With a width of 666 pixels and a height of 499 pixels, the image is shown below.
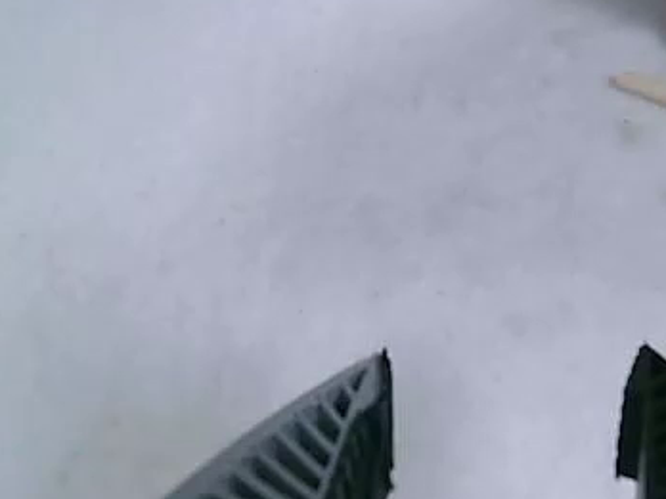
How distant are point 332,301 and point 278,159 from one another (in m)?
0.048

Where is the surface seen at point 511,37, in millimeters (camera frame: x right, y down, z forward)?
(50, -60, 237)

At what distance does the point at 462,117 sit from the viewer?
0.753 ft

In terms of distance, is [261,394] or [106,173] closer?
[261,394]

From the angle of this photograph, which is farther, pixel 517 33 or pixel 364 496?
pixel 517 33

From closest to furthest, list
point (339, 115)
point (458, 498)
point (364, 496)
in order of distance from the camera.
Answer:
point (364, 496) → point (458, 498) → point (339, 115)

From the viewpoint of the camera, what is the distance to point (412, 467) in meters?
0.192

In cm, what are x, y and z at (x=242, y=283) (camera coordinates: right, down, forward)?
(-2.3, 0.9, 22.7)

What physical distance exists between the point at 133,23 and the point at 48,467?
140 millimetres

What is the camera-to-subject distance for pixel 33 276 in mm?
250

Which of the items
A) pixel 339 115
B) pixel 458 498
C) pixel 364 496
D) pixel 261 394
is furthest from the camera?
pixel 339 115

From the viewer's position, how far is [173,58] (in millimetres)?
273

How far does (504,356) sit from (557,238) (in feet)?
0.106

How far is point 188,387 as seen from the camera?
0.718 ft

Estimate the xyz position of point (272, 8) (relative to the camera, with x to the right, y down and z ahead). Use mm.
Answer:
(-19, -75, 270)

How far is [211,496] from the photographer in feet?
0.330

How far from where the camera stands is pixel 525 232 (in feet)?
0.683

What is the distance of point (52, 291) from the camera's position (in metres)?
0.246

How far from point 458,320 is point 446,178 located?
0.040 metres

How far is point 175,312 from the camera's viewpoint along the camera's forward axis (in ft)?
0.754

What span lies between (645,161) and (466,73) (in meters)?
0.057

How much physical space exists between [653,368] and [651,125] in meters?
0.108
